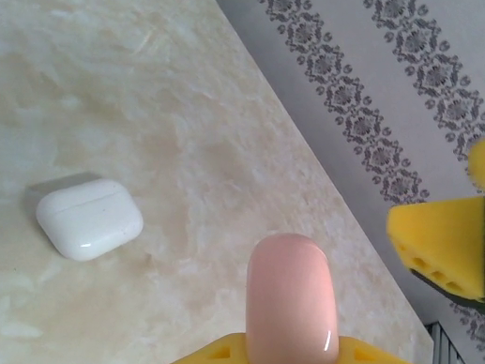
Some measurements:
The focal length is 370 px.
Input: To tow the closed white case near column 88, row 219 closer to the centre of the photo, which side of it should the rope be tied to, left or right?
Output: Right
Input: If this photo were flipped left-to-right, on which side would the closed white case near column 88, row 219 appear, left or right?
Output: Right
